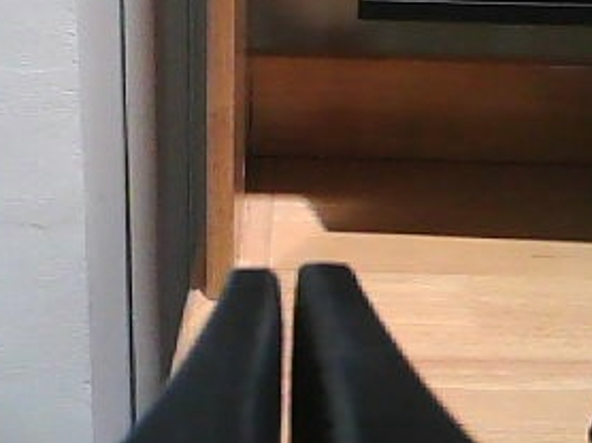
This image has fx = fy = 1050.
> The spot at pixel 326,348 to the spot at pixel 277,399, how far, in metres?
0.007
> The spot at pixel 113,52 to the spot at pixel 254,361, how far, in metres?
0.536
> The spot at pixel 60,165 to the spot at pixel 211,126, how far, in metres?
0.085
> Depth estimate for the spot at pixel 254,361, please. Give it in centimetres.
9.6
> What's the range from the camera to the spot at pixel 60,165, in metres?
0.570
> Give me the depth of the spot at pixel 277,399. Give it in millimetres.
94
